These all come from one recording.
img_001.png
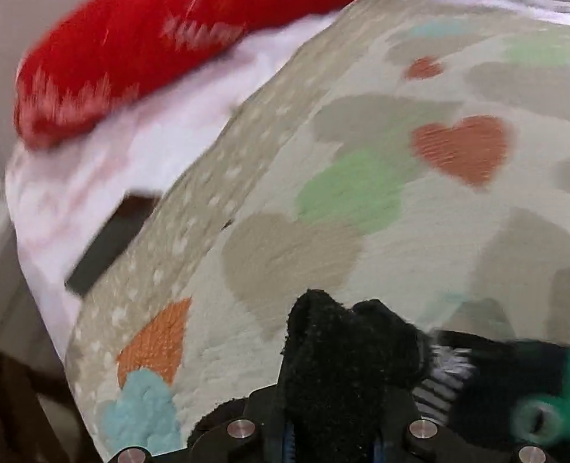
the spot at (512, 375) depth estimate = 16 cm
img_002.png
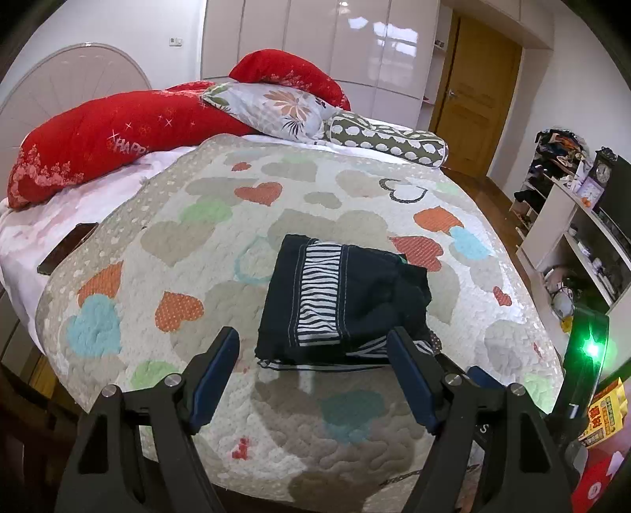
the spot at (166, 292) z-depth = 26 cm
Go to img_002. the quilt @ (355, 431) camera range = 18 cm
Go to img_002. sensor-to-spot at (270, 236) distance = 35 cm
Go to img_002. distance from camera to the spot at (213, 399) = 8 cm
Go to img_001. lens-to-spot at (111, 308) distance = 34 cm
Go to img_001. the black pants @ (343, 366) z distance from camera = 9 cm
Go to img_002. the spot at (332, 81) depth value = 84 cm
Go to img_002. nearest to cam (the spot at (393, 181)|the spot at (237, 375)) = the spot at (237, 375)
